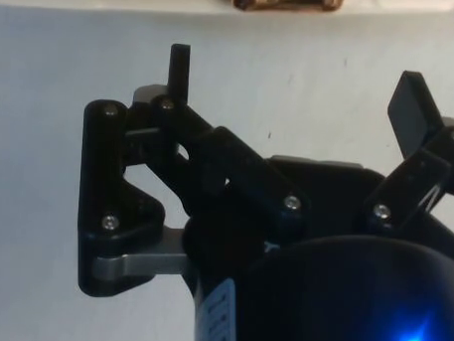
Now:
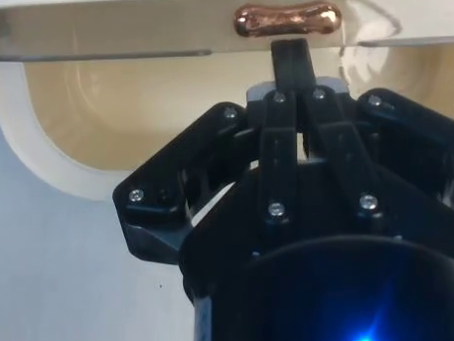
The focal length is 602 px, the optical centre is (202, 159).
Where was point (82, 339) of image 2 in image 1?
[0, 204]
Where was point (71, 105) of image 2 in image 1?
out of view
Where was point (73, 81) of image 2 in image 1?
out of view
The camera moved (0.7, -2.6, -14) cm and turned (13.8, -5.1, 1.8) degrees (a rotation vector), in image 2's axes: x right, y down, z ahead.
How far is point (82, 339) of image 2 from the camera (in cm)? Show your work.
Match in image 1: (0, 204)
Lens distortion: small
With the camera's turn undone = (0, 204) rotated by (-13.8, 5.1, -1.8) degrees = (54, 358)
Parallax in x = 54 - 82 = -28 px
Pixels from centre = 54 - 202 = -148 px
Depth = (focal length * move right - pixels from centre * move ahead) / parallax = (602 * 0.7 - (-148) * (-14)) / (-28) = (421.4 - 2072) / (-28) = -1650.6 / (-28) = 58.9 cm
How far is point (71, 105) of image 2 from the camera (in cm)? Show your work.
Match in image 1: out of view, so can't triangulate
Depth by eye: about 50.2 cm
